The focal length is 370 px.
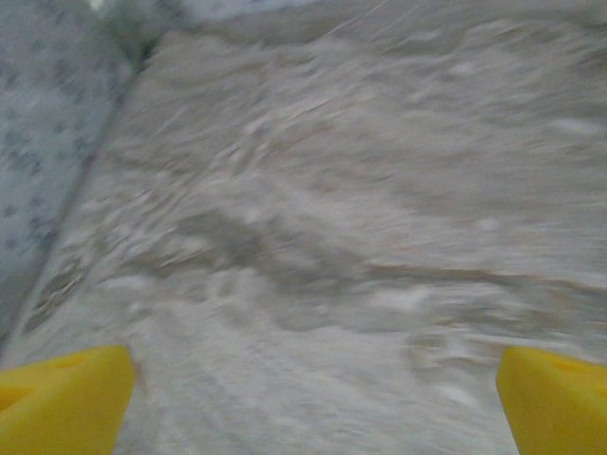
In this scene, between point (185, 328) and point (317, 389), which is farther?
point (185, 328)

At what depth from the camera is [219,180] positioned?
33.5cm

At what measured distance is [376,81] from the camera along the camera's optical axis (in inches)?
14.19

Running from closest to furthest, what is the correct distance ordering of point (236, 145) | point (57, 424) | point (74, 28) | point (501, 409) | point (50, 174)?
point (57, 424) < point (501, 409) < point (236, 145) < point (50, 174) < point (74, 28)

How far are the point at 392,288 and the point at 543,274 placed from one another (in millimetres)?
94

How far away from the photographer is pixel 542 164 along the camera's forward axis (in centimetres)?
27.3

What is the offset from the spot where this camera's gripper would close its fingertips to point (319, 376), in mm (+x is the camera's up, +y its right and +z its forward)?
(-57, 9, 133)

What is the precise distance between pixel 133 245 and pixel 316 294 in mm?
167

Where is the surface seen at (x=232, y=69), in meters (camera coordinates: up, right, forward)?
(0.181, -0.079, 0.424)

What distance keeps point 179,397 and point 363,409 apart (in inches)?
4.60

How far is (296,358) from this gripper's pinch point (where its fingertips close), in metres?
0.151

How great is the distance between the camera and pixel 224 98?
1.309ft

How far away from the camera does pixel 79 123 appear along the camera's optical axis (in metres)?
0.442

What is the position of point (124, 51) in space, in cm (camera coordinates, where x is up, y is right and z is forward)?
(24.5, -24.7, 51.4)

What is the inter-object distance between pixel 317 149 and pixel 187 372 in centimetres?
20.6

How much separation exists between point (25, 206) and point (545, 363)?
0.446m

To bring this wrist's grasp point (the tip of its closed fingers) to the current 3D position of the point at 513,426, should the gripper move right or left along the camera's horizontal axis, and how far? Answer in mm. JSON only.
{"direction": "right", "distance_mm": 48}

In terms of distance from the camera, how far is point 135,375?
0.251 m

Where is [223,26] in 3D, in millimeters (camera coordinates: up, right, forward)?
(262, -102, 480)

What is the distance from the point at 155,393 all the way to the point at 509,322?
0.227 m

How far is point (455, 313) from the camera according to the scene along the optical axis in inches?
9.04

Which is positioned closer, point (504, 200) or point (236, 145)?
point (504, 200)

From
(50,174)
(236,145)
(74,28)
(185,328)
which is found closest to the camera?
(185,328)

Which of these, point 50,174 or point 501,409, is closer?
point 501,409

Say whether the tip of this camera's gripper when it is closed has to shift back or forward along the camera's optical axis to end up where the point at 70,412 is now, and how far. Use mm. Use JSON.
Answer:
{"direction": "back", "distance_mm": 20}

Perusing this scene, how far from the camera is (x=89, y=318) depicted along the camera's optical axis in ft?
0.934

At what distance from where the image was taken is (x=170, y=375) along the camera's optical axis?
247 millimetres
